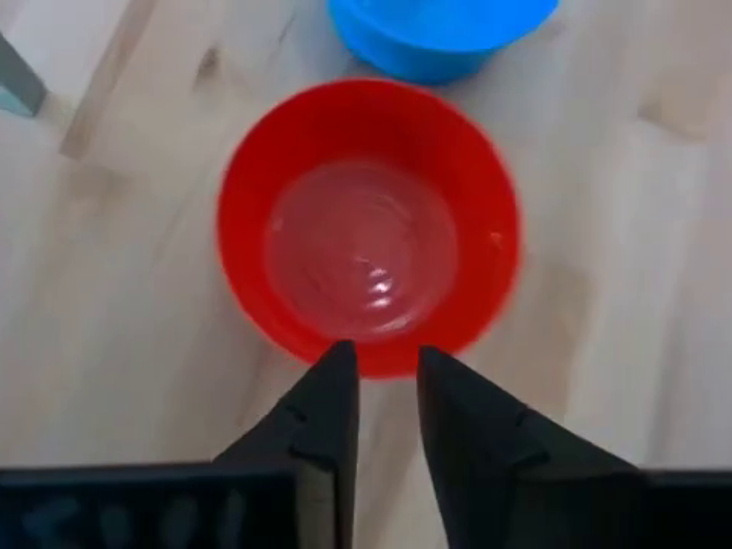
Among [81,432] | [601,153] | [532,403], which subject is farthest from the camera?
[601,153]

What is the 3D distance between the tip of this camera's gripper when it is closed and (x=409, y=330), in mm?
119

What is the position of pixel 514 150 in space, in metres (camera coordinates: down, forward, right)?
(-0.063, 0.254, 0.075)

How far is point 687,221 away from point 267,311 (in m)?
0.220

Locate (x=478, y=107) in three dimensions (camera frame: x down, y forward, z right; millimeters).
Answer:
(-85, 255, 57)

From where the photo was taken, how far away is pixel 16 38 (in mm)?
226

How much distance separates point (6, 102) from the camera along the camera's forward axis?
0.218m

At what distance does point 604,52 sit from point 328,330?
0.698 feet

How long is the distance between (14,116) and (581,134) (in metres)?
0.277

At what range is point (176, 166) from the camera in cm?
22.7

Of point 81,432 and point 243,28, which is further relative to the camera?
point 243,28

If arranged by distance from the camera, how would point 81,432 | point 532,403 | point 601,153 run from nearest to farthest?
1. point 81,432
2. point 532,403
3. point 601,153

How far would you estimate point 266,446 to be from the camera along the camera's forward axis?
0.203 ft

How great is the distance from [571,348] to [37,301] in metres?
0.245

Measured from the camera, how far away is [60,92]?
225 millimetres

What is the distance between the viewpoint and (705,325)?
0.831 ft

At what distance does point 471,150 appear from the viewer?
215 mm

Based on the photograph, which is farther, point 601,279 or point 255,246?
point 601,279

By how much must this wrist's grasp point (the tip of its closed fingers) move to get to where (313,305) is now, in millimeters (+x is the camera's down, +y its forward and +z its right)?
(-6, 115, -30)

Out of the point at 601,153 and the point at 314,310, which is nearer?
the point at 314,310

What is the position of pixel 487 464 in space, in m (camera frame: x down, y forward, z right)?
(0.026, 0.067, 0.016)

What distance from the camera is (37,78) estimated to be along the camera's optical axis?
21.3cm

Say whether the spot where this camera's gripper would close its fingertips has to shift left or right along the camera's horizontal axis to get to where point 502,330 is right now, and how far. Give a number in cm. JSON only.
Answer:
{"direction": "right", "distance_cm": 5.8}

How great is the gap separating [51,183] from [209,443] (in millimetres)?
136

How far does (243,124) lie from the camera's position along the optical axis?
23.5cm

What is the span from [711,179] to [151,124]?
289 millimetres

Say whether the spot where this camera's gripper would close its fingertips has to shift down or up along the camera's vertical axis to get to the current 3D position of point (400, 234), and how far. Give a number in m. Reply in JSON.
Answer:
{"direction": "up", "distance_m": 0.039}
